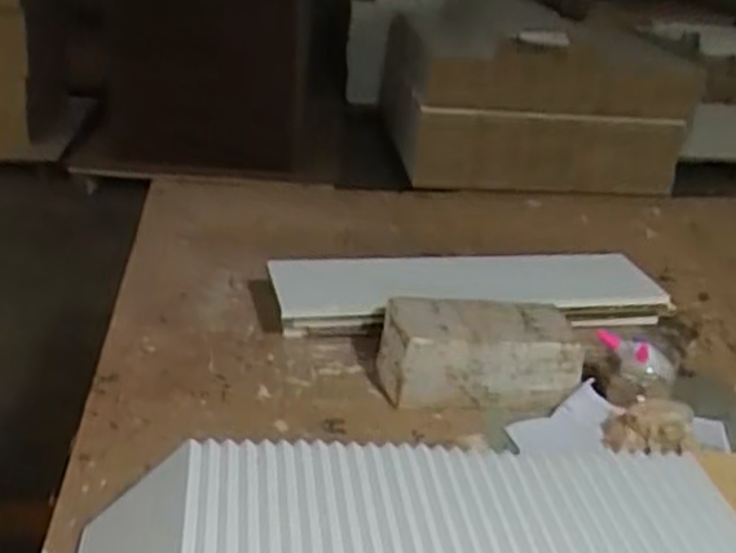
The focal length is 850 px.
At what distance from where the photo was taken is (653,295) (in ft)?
3.90

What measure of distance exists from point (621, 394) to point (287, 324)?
427mm

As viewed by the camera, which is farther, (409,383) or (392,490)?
(409,383)

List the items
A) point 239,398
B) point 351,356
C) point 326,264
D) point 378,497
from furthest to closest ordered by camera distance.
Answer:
point 326,264
point 351,356
point 239,398
point 378,497

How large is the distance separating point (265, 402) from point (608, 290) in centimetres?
51.7

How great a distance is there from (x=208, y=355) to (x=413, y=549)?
473 millimetres

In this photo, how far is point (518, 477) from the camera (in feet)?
2.36

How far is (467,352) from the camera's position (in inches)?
37.64

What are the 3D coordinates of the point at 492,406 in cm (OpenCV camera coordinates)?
(14.5, 15.2, 99.9)

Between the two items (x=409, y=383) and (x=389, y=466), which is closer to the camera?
(x=389, y=466)

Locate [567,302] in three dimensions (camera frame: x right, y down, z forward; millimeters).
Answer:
(272, 35, 1166)

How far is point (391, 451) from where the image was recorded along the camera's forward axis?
738 mm

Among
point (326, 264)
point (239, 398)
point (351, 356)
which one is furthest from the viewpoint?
point (326, 264)

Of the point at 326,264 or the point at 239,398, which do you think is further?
the point at 326,264

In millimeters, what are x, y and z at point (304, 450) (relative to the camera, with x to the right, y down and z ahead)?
(-54, 147, 716)

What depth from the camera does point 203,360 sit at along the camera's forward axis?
102.0 centimetres

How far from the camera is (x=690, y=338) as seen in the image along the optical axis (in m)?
1.24

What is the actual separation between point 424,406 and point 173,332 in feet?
1.08

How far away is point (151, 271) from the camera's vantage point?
121.6cm

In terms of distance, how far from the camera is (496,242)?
1.44 m

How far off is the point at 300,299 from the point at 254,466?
1.882ft

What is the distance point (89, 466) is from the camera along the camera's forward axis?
2.703ft

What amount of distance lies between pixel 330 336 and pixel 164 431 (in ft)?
0.93
